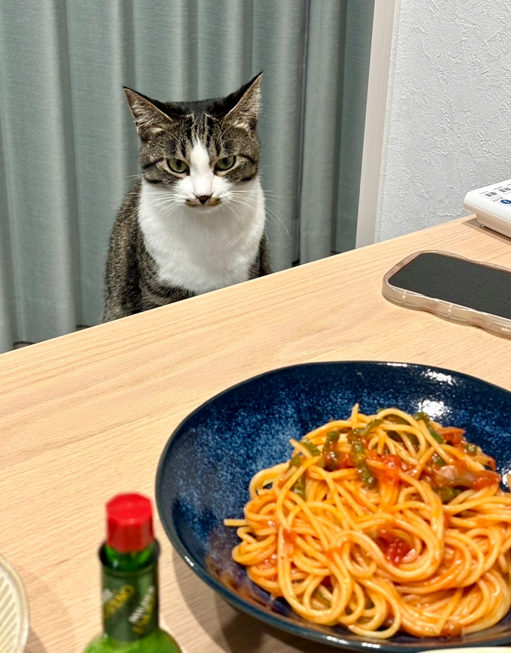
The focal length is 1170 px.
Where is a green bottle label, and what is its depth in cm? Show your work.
Position in the image: (129, 601)
Endpoints: (129, 641), (130, 571)
Apparent span = √((130 − 129)² + (641 − 571)²) = 70 px
True span ≈ 2.6 cm
Distance = focal length × true span / apparent span = 1170 × 2.6 / 70 = 43.5 cm
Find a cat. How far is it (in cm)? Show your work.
Position in the image: (189, 202)
Endpoints: (154, 306), (256, 75)
Apparent span = √((256 − 154)² + (306 − 75)²) = 253 px
True span ≈ 21.2 cm
Distance = focal length × true span / apparent span = 1170 × 21.2 / 253 = 98.0 cm
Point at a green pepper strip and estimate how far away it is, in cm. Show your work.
Position in the image: (362, 464)
Endpoints: (353, 439), (371, 489)
Apparent span = √((371 − 353)² + (489 − 439)²) = 53 px
True span ≈ 2.5 cm
Distance = focal length × true span / apparent span = 1170 × 2.5 / 53 = 55.2 cm
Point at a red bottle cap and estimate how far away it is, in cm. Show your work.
Position in the image: (129, 522)
Endpoints: (127, 552), (130, 493)
Apparent span = √((130 − 127)² + (552 − 493)²) = 59 px
True span ≈ 2.1 cm
Distance = focal length × true span / apparent span = 1170 × 2.1 / 59 = 41.6 cm
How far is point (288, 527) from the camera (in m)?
0.544
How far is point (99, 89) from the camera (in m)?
1.257
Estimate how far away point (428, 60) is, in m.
1.147
